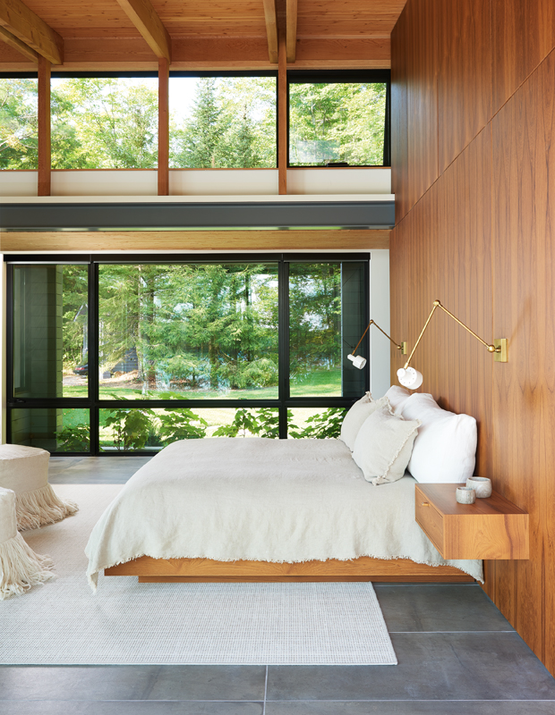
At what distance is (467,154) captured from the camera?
9.48 feet

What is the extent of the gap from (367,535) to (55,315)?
15.3ft

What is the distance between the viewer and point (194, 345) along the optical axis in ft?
19.4

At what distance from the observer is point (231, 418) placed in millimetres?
5910

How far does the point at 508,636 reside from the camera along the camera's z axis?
2.26m

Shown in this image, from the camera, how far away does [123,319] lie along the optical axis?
19.5 ft

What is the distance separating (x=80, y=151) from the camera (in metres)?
5.30

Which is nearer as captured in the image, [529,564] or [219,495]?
[529,564]

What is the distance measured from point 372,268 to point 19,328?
157 inches

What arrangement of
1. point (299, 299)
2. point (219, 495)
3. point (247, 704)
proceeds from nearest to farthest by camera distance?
1. point (247, 704)
2. point (219, 495)
3. point (299, 299)

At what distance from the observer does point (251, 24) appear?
16.1ft

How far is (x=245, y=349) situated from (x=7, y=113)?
3.40 meters

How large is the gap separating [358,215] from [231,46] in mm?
2098

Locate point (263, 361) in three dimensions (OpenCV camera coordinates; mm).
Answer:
(-154, 45, 5867)

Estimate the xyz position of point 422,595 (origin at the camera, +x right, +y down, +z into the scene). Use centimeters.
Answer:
(73, 120, 265)

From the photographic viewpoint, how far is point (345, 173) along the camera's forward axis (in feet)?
17.0

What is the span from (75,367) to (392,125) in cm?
419

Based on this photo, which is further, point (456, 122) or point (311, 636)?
point (456, 122)

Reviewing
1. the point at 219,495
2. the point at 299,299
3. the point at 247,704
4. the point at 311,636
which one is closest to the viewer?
the point at 247,704

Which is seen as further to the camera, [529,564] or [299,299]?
[299,299]

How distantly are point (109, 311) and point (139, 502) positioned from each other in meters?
3.73

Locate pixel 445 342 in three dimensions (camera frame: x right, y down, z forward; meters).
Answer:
(1.06, -0.09, 3.32)

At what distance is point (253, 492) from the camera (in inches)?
106
